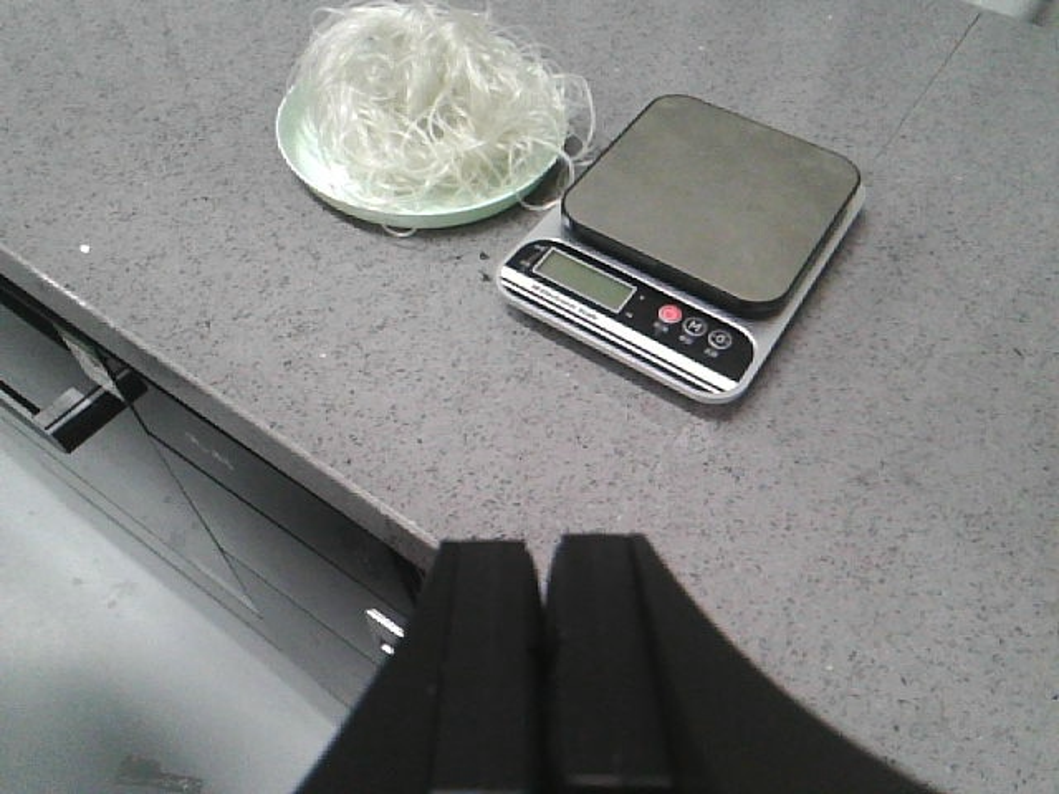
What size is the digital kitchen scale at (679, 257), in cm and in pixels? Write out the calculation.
Physical span ≈ 14.1 cm
Opposite edges: (585, 172), (798, 306)
Apparent span = √((798 − 585)² + (306 − 172)²) = 252 px
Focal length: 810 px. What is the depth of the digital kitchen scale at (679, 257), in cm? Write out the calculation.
Distance from the camera = focal length × physical span ÷ apparent span = 810 × 14.1 ÷ 252 = 45.3 cm
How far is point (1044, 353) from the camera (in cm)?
44.8
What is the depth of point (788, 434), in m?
0.410
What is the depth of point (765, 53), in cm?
61.8
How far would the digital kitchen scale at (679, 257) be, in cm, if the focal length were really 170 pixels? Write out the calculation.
Distance from the camera = focal length × physical span ÷ apparent span = 170 × 14.1 ÷ 252 = 9.5 cm
